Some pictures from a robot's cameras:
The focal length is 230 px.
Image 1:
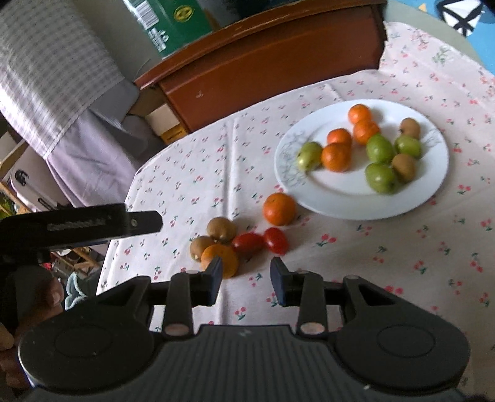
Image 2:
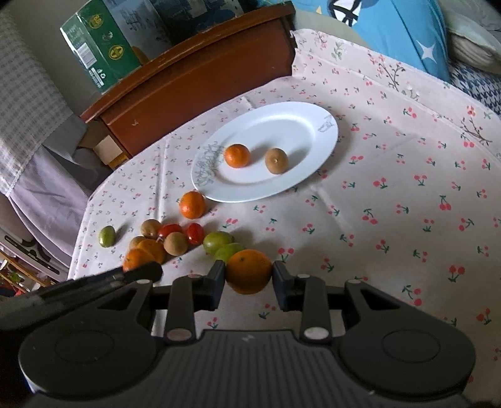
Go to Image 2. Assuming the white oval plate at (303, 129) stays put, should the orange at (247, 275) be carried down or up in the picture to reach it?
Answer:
up
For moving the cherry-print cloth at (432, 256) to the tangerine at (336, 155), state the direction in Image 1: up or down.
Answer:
up
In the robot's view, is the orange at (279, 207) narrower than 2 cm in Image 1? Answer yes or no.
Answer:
no
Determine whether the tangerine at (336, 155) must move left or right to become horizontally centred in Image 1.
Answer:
left
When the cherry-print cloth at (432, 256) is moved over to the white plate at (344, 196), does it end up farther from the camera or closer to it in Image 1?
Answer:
farther
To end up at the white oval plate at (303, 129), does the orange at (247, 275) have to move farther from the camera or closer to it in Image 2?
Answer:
farther
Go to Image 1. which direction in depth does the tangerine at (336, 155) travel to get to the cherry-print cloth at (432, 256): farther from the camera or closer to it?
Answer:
closer
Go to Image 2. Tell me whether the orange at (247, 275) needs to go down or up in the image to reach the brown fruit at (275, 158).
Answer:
up
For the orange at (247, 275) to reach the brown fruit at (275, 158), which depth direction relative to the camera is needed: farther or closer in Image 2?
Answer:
farther
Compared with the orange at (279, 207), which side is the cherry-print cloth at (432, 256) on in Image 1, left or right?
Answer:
right
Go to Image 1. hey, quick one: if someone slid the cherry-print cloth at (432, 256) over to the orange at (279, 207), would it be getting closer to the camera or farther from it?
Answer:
farther
